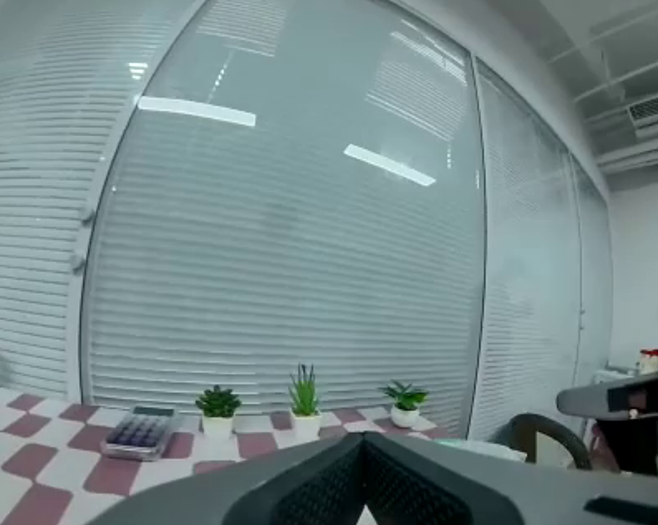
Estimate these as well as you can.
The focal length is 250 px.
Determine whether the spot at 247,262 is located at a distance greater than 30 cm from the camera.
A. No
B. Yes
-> B. Yes
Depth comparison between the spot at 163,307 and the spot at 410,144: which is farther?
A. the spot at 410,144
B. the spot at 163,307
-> A. the spot at 410,144
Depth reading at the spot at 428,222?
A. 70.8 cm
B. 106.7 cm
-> A. 70.8 cm
